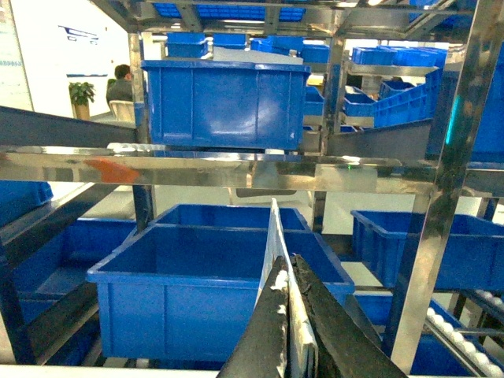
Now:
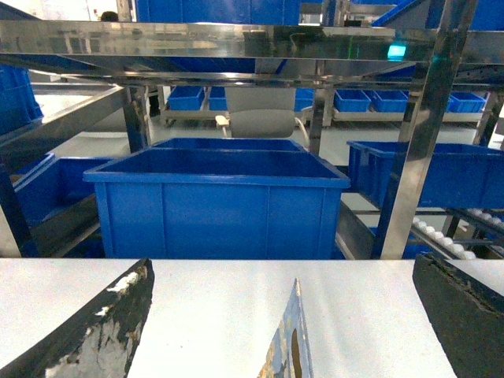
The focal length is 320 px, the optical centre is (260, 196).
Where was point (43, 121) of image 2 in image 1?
[53, 205]
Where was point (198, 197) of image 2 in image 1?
[200, 299]
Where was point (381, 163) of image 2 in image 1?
[386, 242]
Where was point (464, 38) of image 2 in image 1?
[463, 174]
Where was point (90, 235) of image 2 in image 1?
[89, 318]
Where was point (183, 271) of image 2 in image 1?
out of view
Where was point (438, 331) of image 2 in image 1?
on the gripper
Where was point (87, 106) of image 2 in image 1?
[96, 185]
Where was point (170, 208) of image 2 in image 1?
[171, 309]
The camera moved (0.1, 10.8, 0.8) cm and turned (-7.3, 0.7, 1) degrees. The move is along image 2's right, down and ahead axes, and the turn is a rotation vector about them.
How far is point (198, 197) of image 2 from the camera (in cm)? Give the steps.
Match in image 1: (200, 299)
Lens distortion: small
Without the rotation = (200, 299) rotated by (7.3, -0.7, -1) degrees = (199, 257)
Shift in y = 257 - 197 = 60 px
Pixels from centre = 257 - 196 = 61 px
Depth = (focal length * move down - pixels from centre * move ahead) / shift = (320 * 10.8 - 61 * 0.8) / 60 = (3456 - 48.8) / 60 = 3407.2 / 60 = 56.8 cm
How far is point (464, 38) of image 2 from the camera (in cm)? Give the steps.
Match in image 1: (463, 174)
Lens distortion: small
Without the rotation = (463, 174) rotated by (7.3, -0.7, -1) degrees = (460, 129)
Shift in y = 129 - 38 = 91 px
Pixels from centre = 129 - 196 = -67 px
Depth = (focal length * move down - pixels from centre * move ahead) / shift = (320 * 10.8 - (-67) * 0.8) / 91 = (3456 - (-53.6)) / 91 = 3509.6 / 91 = 38.6 cm
